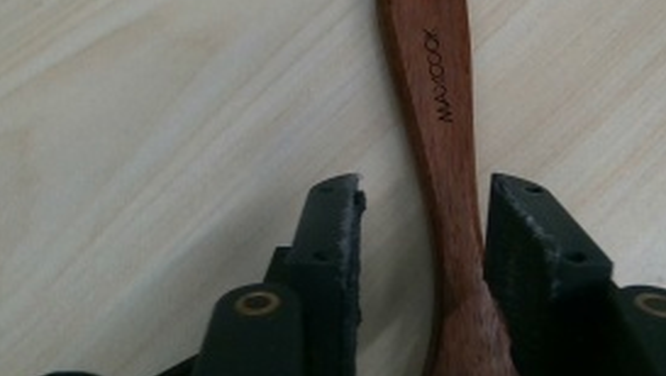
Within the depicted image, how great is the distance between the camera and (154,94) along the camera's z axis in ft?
0.473

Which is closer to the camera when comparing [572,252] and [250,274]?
[572,252]

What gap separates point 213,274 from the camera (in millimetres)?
135

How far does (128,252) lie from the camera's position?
0.136 m

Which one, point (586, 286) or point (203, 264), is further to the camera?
point (203, 264)

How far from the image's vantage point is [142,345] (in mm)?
132

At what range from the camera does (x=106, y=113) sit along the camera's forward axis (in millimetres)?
144

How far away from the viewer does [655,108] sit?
14.0 centimetres

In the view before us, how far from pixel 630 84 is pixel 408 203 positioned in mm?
72

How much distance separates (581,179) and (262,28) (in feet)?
0.315

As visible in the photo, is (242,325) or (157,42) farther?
(157,42)

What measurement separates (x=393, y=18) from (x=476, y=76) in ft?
0.093

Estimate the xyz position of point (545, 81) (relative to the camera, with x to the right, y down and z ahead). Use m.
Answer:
(0.059, -0.030, 0.143)

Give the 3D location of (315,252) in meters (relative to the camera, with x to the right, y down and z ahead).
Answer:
(-0.002, 0.009, 0.077)

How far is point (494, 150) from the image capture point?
5.48 inches

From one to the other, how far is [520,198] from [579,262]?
0.77 inches

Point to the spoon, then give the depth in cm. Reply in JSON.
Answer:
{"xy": [435, 76], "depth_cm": 13.3}

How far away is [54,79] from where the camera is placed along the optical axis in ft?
0.478
